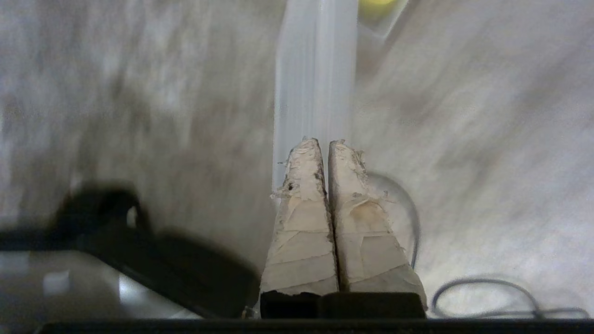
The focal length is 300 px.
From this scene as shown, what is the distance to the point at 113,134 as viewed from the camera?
1.655 ft

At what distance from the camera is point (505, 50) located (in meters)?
0.449

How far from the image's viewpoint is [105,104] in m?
0.492

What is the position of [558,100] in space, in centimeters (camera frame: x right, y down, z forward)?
(41.6, -10.9, 46.6)

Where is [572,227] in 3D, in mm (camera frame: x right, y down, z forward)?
(491, 105, 521)

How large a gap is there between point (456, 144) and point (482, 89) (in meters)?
0.093

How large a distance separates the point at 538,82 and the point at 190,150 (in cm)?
57.2

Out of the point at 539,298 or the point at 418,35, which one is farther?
the point at 539,298

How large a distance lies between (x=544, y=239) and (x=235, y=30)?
0.642 meters

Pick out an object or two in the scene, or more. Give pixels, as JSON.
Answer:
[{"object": "tennis ball", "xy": [376, 5]}, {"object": "ribbed lid", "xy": [315, 83]}, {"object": "thin cable", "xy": [482, 280]}]

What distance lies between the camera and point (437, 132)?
18.95 inches

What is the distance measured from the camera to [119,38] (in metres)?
0.467

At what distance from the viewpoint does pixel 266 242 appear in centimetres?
54.2

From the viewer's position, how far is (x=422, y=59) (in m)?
0.456

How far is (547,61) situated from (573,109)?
9.3 cm

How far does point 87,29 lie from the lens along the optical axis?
46.6 cm
